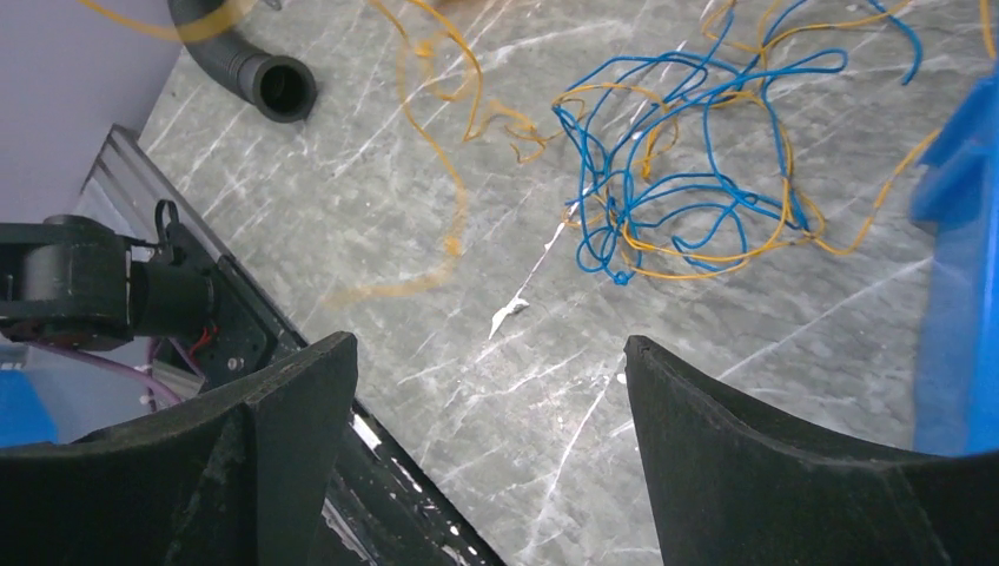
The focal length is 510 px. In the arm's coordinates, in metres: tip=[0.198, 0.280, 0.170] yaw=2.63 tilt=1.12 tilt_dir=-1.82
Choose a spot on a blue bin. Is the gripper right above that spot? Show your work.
Blue bin: at (956, 197)
Spot straight below the gripper: (634, 360)
Offset right in the picture: about 0.137 m
Offset up in the picture: about 0.055 m
Picture right, in the arm's axes = (cos(yaw), sin(yaw)) = (cos(2.63), sin(2.63)) = (-0.872, 0.490)
Picture up, in the arm's axes = (-sin(yaw), cos(yaw)) = (-0.490, -0.872)
Move = offset right * picture right + offset up * picture up = 0.137 * (-0.872, 0.490) + 0.055 * (-0.490, -0.872) = (-0.146, 0.019) m
New position = tip + move = (0.198, 0.280) + (-0.146, 0.019) = (0.052, 0.299) m
Distance to move = sqrt((-0.146)^2 + 0.019^2) = 0.147 m
Lined up (within 0.02 m)? 0.147 >= 0.02, so no
